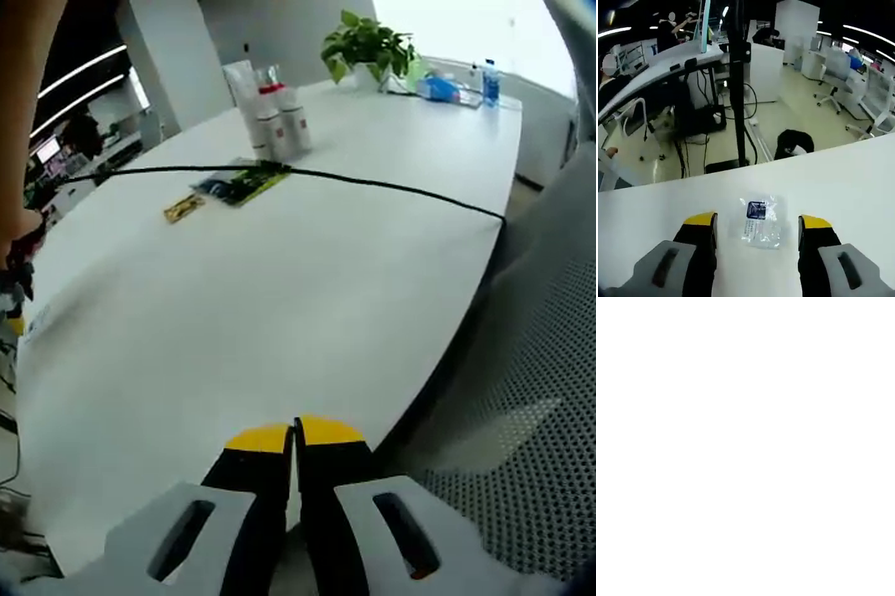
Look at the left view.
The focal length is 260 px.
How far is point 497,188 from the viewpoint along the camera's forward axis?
25.6cm

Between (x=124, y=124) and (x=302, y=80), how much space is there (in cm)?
232.8

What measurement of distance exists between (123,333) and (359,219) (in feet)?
0.89

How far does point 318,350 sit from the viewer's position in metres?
0.18

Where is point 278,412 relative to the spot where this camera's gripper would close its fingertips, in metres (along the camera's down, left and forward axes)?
(0.022, 0.005, 0.032)

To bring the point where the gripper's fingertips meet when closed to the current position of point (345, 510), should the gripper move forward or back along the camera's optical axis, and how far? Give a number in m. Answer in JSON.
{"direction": "back", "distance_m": 0.078}

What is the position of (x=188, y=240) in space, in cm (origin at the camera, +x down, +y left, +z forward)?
(-7.1, 13.5, 29.9)

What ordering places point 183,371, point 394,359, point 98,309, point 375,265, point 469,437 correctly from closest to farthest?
point 469,437 → point 394,359 → point 183,371 → point 375,265 → point 98,309

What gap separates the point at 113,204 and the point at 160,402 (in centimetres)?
57.7

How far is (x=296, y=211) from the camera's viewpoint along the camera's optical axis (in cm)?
28.6

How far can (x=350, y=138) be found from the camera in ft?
1.35

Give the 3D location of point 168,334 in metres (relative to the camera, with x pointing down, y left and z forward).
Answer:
(0.033, 0.115, 0.213)

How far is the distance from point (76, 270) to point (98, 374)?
0.921ft

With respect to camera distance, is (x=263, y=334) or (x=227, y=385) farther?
(x=263, y=334)

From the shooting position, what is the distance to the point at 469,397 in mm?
133

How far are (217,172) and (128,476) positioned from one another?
17.91 inches

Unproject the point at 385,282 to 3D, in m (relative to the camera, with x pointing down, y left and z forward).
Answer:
(-0.012, -0.070, 0.202)

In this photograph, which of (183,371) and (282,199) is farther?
(282,199)

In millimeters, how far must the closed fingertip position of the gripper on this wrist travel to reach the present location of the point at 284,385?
43

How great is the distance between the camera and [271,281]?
22.7 centimetres

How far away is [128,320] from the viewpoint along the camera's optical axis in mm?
235

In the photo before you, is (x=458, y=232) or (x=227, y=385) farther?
(x=458, y=232)

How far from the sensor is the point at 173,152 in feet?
2.13

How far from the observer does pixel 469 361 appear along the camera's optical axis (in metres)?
0.15

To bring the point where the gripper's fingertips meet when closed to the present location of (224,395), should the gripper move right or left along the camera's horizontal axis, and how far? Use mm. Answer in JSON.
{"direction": "left", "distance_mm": 44}

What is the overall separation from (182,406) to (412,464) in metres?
0.16

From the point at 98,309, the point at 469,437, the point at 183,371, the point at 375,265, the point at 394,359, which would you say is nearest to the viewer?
the point at 469,437
